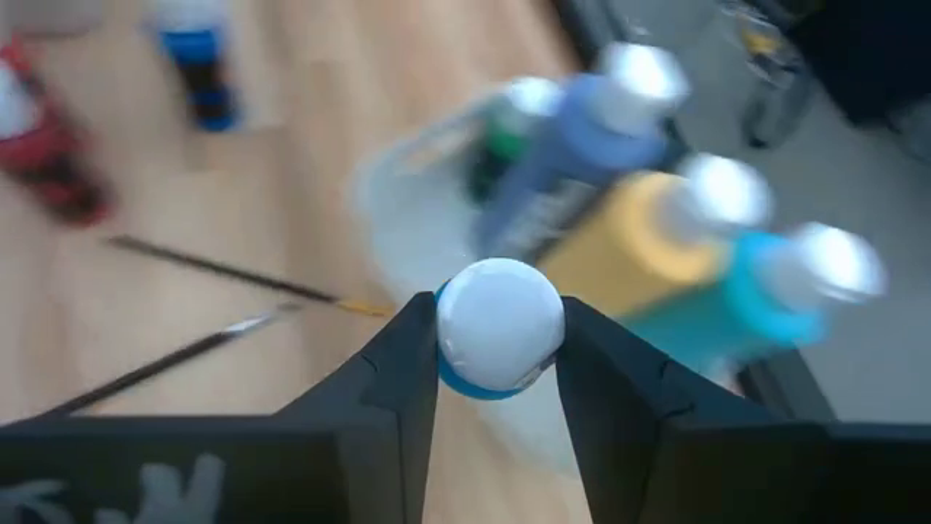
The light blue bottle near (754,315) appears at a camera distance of 171 mm.
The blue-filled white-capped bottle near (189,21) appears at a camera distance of 232 mm.
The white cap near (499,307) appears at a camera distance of 96 mm.
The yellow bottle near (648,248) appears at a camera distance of 173 mm.
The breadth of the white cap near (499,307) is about 25 mm.
